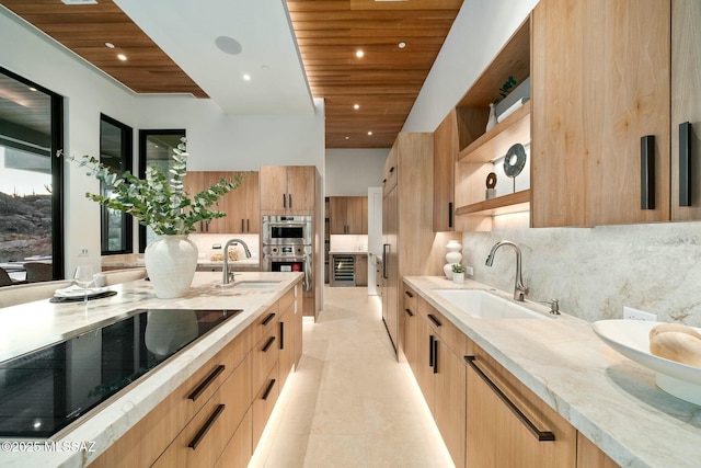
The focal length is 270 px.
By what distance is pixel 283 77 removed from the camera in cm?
338

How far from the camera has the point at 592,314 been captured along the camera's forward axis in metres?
1.27

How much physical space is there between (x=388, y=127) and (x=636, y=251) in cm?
512

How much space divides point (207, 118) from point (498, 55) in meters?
4.58

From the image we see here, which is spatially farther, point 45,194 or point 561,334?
point 45,194

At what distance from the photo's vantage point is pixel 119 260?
416cm

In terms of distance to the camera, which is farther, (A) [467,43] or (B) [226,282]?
(A) [467,43]

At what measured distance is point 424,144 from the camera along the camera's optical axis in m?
2.69

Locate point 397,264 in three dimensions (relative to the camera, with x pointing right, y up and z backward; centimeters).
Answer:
(48, -31, -280)

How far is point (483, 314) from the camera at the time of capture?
2020mm

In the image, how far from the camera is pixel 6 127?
2.93 meters

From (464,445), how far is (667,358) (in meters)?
0.95

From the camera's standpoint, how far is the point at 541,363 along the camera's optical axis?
2.83 ft

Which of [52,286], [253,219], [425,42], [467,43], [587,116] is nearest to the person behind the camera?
[587,116]

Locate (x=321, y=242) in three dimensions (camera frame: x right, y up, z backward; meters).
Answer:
(-0.48, -0.14, -4.50)

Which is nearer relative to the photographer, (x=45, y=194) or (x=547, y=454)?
(x=547, y=454)

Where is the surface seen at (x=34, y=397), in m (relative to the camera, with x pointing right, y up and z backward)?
(-0.72, -0.37, -0.62)

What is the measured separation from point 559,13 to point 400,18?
7.49 feet

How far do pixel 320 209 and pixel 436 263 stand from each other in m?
2.38

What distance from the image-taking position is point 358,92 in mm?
4293

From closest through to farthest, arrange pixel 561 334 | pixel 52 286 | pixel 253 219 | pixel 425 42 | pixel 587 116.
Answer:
pixel 587 116
pixel 561 334
pixel 52 286
pixel 425 42
pixel 253 219

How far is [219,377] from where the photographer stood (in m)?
1.05

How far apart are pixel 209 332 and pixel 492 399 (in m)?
1.10
